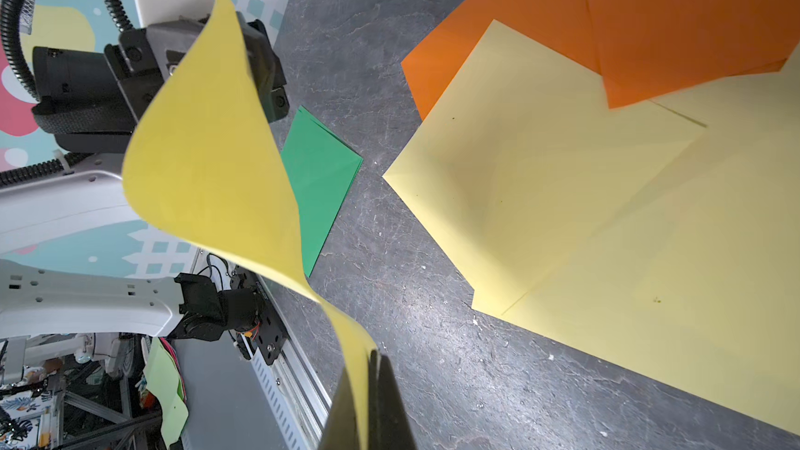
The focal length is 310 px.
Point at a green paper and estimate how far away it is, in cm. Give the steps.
Pixel: (160, 371)
Edges: (151, 345), (180, 434)
Span in the image = sqrt((180 - 151)**2 + (434 - 345)**2) = 94 px
Real span ~ 24.3 cm
Depth = focal length * real span / span in the image = 310 * 24.3 / 94 = 80.1 cm
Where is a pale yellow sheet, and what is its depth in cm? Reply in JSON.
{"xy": [679, 295], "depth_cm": 20.6}
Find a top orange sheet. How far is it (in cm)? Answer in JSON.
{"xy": [670, 14], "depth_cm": 22.1}
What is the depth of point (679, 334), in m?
0.204
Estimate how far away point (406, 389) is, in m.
0.342
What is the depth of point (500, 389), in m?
0.276
